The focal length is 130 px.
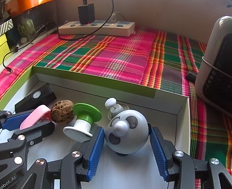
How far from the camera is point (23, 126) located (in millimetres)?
109

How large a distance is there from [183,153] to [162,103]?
0.071m

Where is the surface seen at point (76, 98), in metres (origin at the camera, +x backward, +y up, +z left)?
(-0.165, -0.005, 0.055)

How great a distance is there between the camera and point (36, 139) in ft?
0.328

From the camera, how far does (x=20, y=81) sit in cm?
15.7

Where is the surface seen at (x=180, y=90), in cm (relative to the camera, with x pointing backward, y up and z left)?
(-17.2, 0.6, -9.8)

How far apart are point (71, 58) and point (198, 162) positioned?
0.260 m

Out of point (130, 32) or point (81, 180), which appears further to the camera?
point (130, 32)

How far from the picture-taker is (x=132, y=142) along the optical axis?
0.104 m

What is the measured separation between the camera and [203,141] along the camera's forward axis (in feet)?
0.376

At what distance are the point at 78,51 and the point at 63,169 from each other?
0.252m

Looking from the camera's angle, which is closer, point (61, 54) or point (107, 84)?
point (107, 84)

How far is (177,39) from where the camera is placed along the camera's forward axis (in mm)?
315

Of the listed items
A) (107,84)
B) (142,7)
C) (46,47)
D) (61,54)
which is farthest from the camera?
(142,7)

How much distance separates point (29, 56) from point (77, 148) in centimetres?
31.2

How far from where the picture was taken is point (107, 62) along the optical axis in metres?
0.221

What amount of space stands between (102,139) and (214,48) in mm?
158

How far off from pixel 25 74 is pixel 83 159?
17.5cm

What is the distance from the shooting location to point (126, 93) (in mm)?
144

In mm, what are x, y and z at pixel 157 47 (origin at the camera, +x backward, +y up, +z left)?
(-267, 111, -95)

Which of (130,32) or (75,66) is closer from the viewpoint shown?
(75,66)

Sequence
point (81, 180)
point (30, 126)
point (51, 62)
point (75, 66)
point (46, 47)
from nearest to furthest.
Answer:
point (81, 180), point (30, 126), point (75, 66), point (51, 62), point (46, 47)

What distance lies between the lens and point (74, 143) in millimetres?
124
